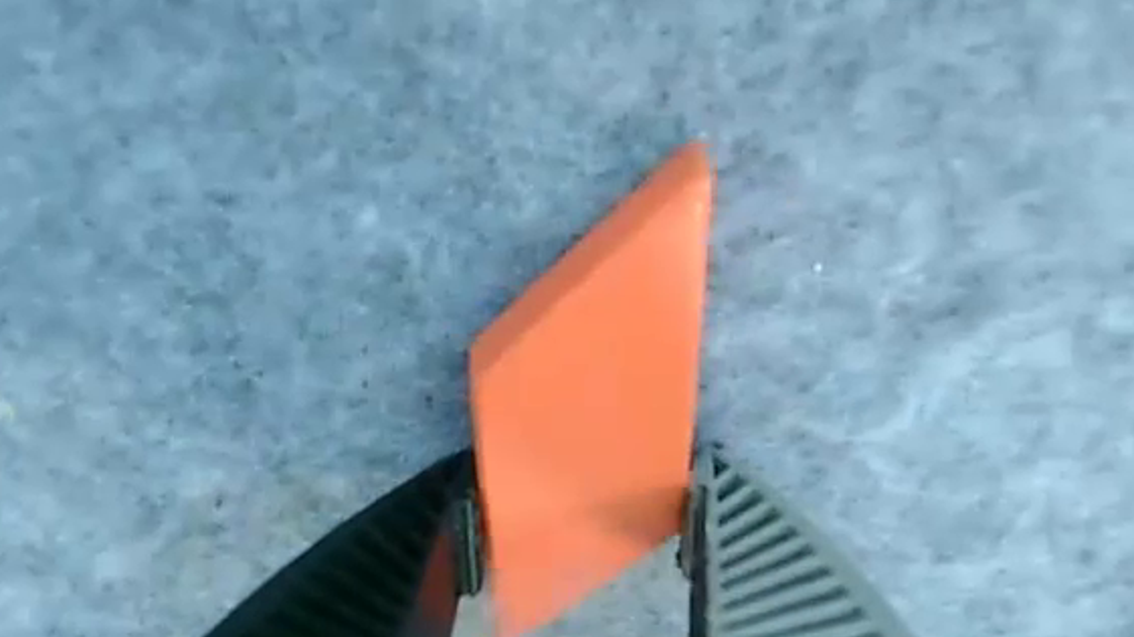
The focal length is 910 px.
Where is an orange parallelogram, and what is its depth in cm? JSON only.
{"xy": [585, 373], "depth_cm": 11.0}
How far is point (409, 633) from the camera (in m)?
0.098
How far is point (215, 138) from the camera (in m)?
0.100
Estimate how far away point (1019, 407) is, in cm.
11.7
